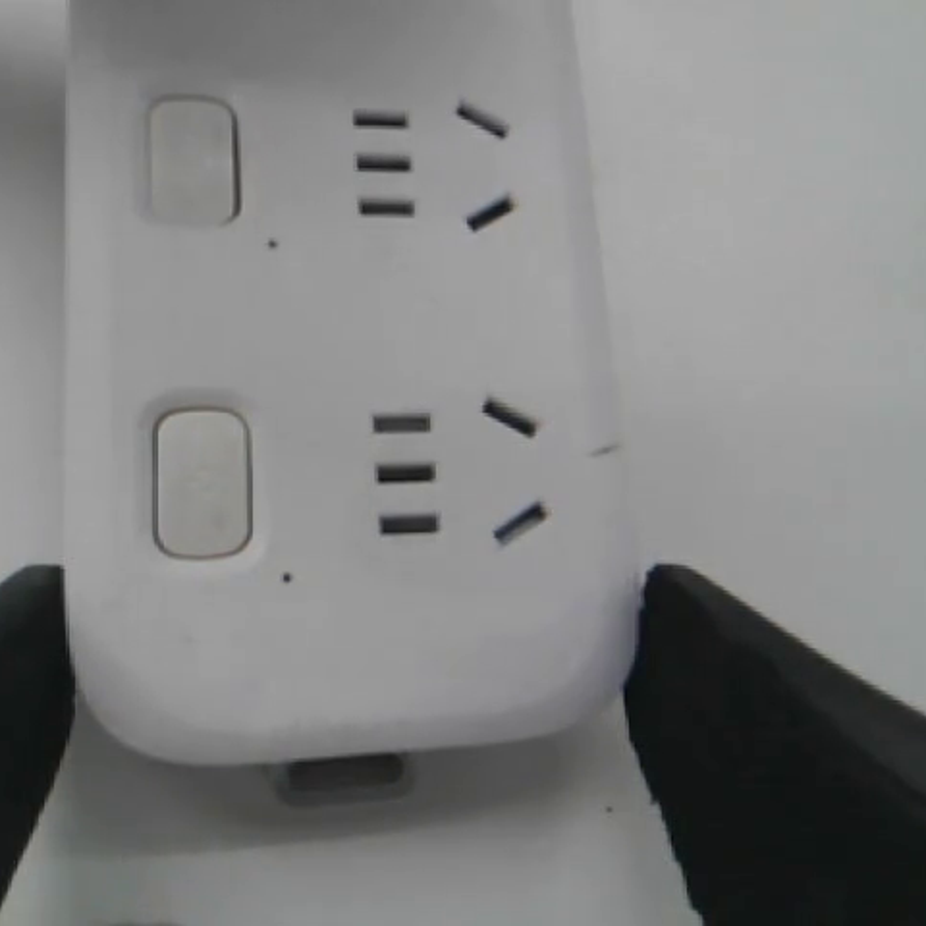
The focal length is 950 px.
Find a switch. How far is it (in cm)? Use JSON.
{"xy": [201, 444], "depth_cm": 11.2}
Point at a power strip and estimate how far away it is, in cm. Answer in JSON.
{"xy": [350, 529], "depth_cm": 11.1}
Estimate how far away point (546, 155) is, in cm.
13.0
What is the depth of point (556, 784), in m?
0.14
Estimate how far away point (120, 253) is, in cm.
11.7
